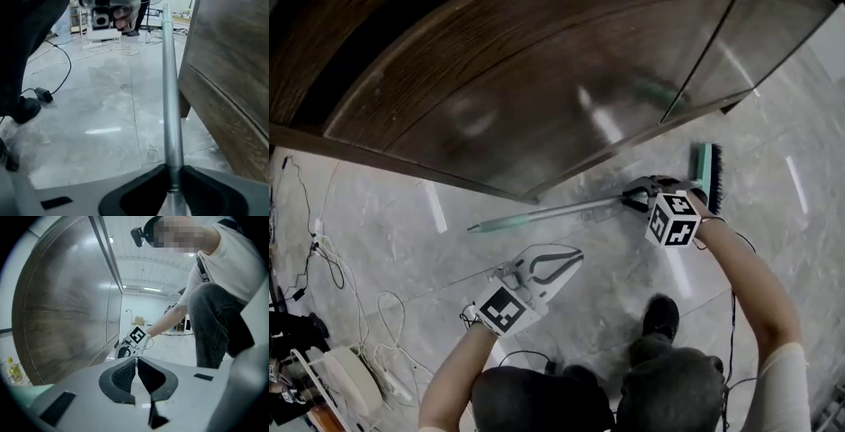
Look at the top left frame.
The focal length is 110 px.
Pixel (x=247, y=131) to pixel (x=252, y=94), how far? [centimetres] Number only.
5
Which is closer to the camera if you compare pixel (x=247, y=131) and pixel (x=224, y=74)?
pixel (x=247, y=131)
Of pixel (x=229, y=15) and pixel (x=98, y=46), which lies nearer to the camera?
pixel (x=229, y=15)
Report the point-to-point distance between pixel (x=98, y=46) and pixel (x=224, y=74). [centimetres] Number only.
138
Compared with pixel (x=252, y=94), is pixel (x=233, y=126) closer to the camera? Write 1 for yes and 0 for no.
0
